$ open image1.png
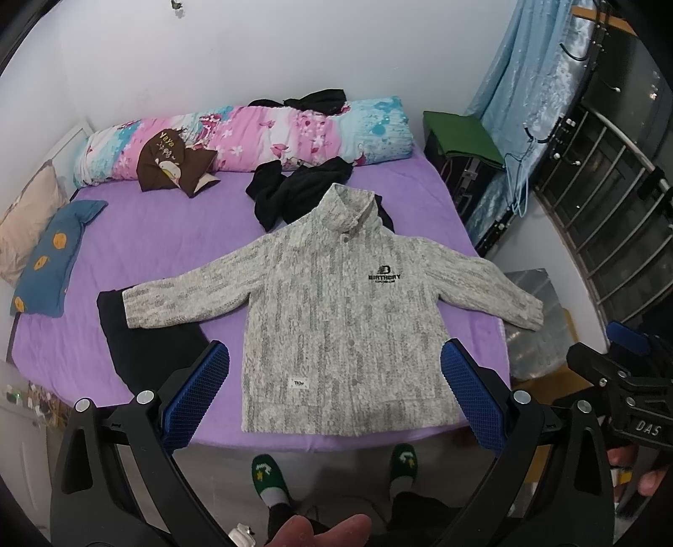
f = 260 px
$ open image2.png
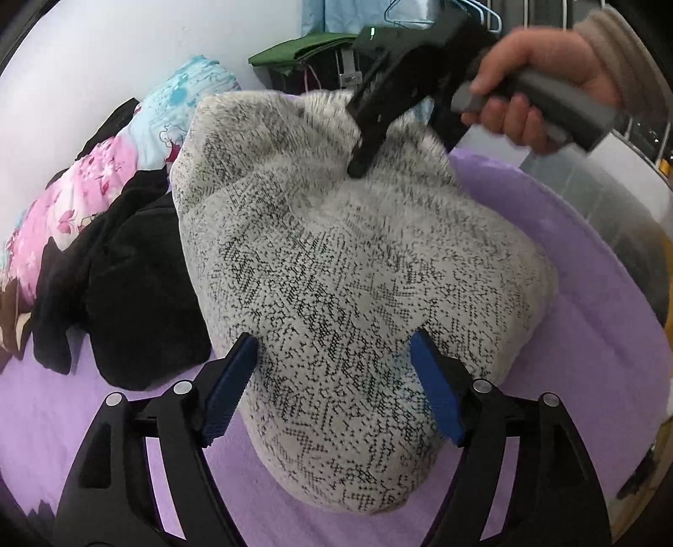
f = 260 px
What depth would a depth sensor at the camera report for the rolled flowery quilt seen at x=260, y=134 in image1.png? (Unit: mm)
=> 952
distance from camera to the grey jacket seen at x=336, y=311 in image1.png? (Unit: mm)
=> 561
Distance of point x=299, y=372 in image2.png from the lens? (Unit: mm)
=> 105
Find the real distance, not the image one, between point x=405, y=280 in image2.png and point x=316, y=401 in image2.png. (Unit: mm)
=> 78
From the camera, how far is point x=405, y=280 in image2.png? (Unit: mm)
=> 136
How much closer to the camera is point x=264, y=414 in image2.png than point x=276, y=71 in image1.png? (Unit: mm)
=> 890
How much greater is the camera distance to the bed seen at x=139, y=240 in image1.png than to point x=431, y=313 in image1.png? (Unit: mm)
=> 220
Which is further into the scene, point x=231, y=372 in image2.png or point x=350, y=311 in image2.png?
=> point x=350, y=311 in image2.png
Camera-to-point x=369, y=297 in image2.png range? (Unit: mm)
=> 126
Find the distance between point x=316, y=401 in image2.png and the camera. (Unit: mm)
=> 99
